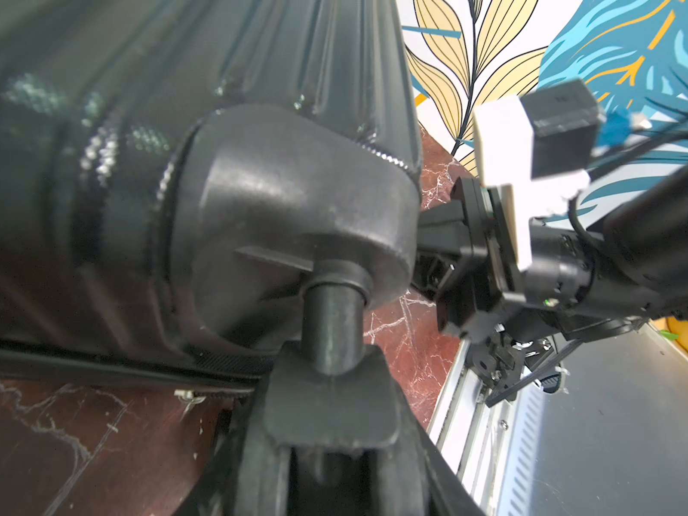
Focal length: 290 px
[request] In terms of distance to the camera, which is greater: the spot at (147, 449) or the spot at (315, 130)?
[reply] spot at (147, 449)
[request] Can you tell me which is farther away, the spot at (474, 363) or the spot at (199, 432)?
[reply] spot at (474, 363)
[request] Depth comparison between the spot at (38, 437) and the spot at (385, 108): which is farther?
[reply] spot at (38, 437)
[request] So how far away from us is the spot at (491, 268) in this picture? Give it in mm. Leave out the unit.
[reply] 199
